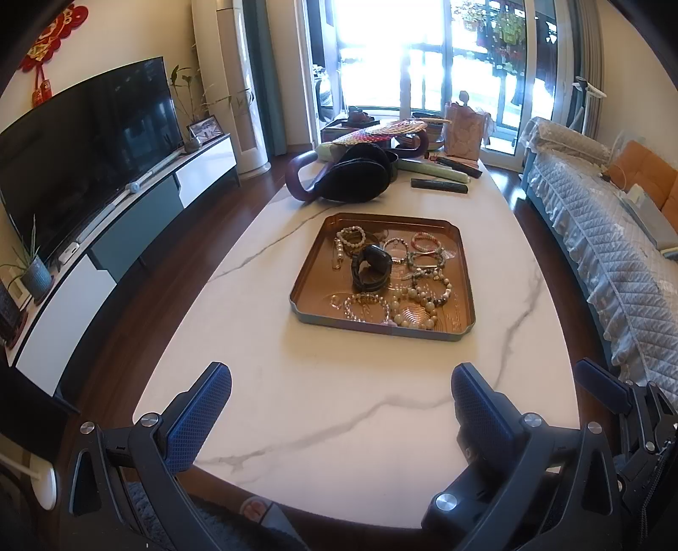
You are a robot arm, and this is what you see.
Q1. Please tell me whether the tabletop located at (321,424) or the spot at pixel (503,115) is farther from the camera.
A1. the spot at pixel (503,115)

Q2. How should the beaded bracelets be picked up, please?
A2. Please grip one bracelet gently by its beads and lift it slowly so that it doesn't snag on the others.

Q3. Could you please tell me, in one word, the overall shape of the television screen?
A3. Rectangular

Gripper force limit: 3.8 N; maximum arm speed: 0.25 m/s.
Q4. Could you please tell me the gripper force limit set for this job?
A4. The gripper force limit for this job is 3.8 N.

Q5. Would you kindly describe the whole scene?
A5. This is a living room with a long, pale, marble-patterned table in the middle, holding a tray of jewelry and various other items. A television stands on a low cabinet to the left, and a sofa with a quilted cover is on the right. Bright daylight comes in through the glass at the far end, and dark gripper parts are visible in the foreground.

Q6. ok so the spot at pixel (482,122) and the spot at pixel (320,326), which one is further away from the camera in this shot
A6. the spot at pixel (482,122)

